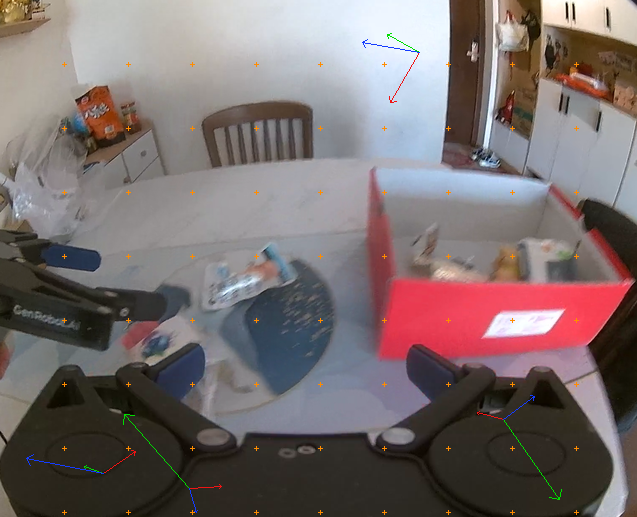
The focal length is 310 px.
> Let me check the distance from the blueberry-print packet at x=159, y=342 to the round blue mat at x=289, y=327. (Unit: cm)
14.0
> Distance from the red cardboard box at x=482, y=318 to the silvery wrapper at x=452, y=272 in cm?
8.5
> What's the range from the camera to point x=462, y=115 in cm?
273.4
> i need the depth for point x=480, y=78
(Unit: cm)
244.0
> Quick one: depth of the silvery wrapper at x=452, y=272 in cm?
32.0
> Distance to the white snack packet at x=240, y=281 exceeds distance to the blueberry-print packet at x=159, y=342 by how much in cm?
10.8
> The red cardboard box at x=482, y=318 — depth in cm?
24.3
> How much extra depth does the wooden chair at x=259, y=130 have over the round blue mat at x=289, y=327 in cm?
91.5
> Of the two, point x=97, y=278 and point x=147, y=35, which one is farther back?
point x=147, y=35
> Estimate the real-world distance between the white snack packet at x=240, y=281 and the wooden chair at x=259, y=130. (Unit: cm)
105.7
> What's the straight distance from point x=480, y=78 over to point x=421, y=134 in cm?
203.4
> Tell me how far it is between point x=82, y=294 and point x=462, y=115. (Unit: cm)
340.4
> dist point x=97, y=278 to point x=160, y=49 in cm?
109.7
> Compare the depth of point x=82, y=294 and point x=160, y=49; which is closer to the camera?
point x=82, y=294
